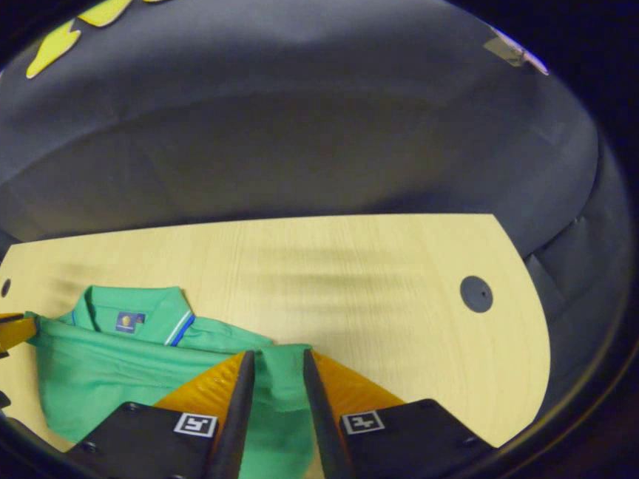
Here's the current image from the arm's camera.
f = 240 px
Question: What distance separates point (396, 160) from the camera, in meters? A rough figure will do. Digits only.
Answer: 0.26

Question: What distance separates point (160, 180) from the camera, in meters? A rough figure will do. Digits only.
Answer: 0.23

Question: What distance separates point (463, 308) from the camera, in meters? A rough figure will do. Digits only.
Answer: 0.23

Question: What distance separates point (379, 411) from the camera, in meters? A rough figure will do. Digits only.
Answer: 0.06

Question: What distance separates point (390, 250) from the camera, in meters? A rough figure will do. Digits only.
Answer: 0.28

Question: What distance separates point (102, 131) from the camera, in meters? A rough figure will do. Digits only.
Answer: 0.15

